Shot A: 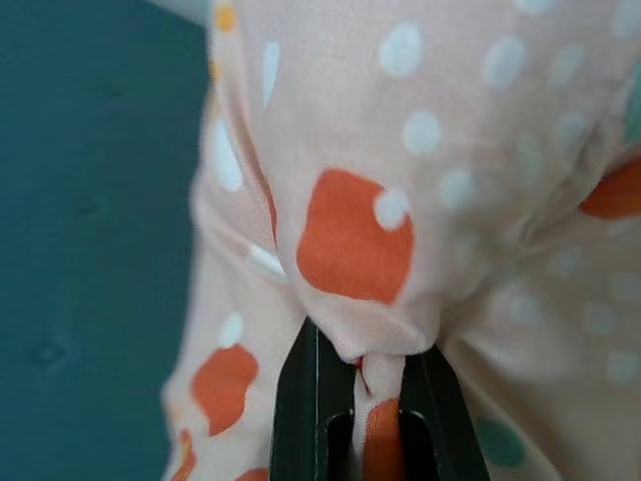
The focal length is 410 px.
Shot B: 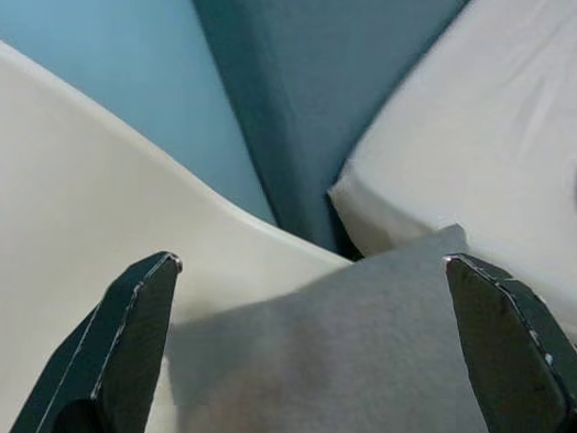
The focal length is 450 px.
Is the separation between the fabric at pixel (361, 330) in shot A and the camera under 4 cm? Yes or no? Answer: No
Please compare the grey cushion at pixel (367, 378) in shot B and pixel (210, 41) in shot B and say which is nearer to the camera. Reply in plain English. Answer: That would be the grey cushion at pixel (367, 378) in shot B.
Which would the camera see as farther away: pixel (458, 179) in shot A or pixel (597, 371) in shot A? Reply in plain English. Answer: Pixel (597, 371) in shot A, by depth.
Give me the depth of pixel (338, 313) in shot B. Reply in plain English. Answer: Pixel (338, 313) in shot B sits about 32.3 cm away.
